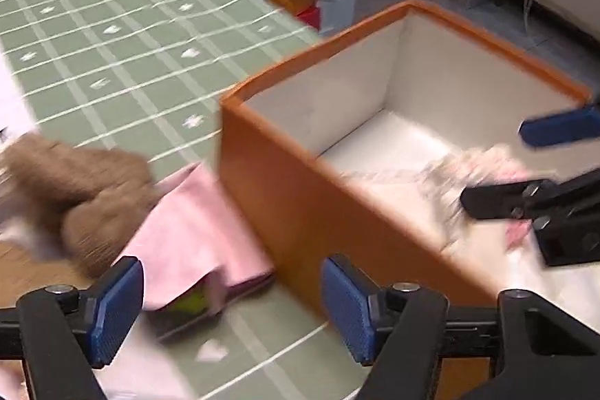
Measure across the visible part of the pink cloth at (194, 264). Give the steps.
Real size ≈ 7.2 cm
Endpoints: (156, 206), (222, 307)
Size in the image = sqrt((222 - 156)^2 + (307 - 206)^2) = 121 px
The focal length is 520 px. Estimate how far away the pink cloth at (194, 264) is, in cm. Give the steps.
Depth = focal length * real size / size in the image = 520 * 7.2 / 121 = 30.9 cm
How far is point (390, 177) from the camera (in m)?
0.398
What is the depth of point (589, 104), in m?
0.221
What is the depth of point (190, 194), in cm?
33.0
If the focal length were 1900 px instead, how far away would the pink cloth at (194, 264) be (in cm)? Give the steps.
Depth = focal length * real size / size in the image = 1900 * 7.2 / 121 = 113.1 cm
